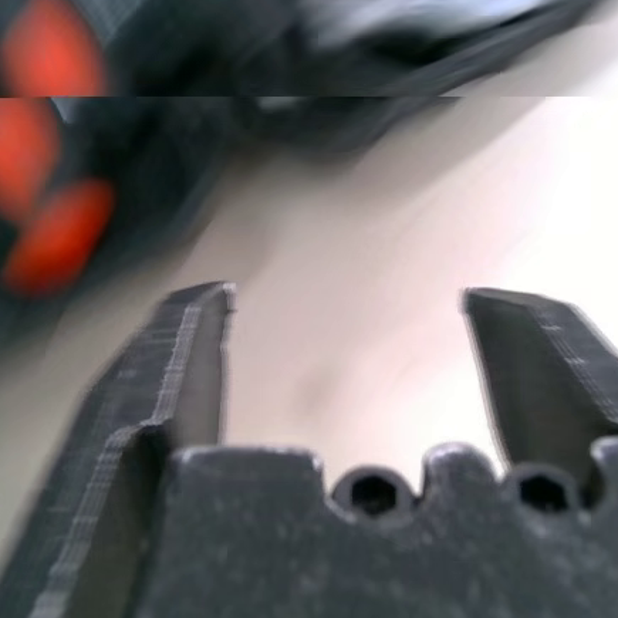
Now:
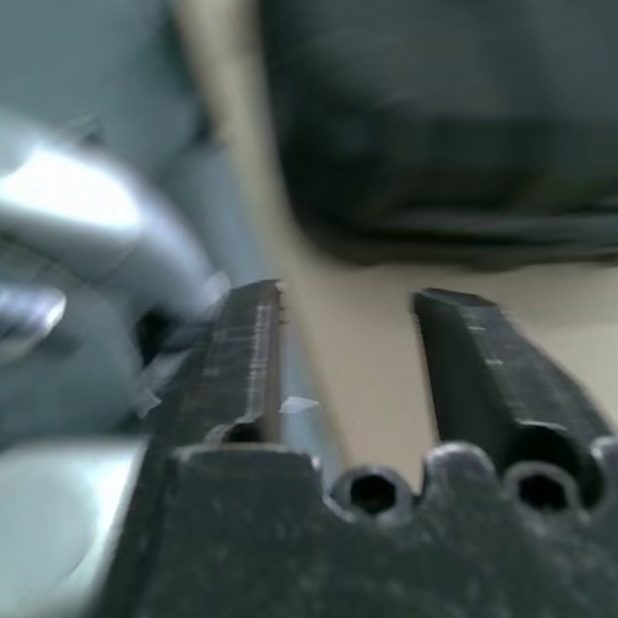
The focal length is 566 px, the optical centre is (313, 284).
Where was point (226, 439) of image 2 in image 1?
on the gripper
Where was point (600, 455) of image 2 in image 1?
on the gripper
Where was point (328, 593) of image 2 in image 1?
on the gripper
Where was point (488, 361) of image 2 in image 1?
on the gripper
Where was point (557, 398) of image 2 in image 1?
on the gripper
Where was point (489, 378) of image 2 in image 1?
on the gripper
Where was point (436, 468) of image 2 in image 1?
on the gripper
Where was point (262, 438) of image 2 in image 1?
on the gripper
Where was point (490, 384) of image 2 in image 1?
on the gripper
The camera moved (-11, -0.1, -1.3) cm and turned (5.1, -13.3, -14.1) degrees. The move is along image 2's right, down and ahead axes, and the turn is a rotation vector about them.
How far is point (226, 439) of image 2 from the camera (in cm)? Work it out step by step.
Match in image 1: it moves with the camera, so can't triangulate
Estimated depth ≈ 7.1 cm
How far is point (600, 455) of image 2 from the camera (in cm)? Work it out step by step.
Match in image 1: it moves with the camera, so can't triangulate
Estimated depth ≈ 6.2 cm
